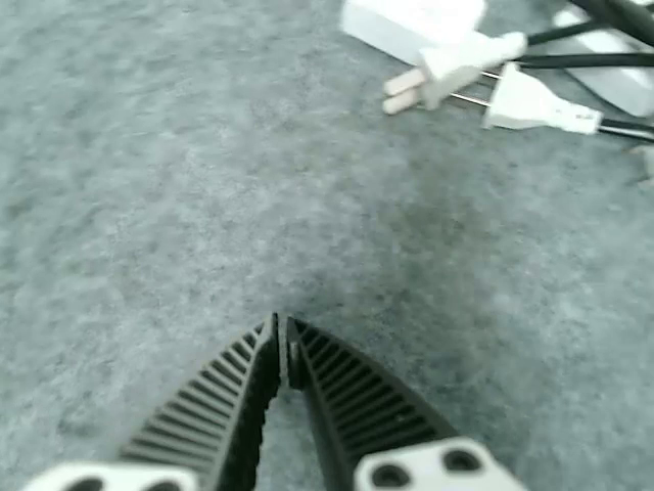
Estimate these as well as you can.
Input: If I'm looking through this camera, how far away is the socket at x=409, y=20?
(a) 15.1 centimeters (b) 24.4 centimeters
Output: a
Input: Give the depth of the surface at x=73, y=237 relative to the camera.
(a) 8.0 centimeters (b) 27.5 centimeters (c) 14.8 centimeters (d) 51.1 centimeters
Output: c
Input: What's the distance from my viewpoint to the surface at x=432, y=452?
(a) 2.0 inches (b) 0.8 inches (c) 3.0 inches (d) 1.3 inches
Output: c
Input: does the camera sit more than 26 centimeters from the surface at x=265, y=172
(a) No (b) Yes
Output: a
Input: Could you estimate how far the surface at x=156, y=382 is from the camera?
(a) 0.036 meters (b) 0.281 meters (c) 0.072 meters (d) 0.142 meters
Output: d
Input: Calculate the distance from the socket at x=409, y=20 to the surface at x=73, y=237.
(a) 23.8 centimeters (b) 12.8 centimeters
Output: b
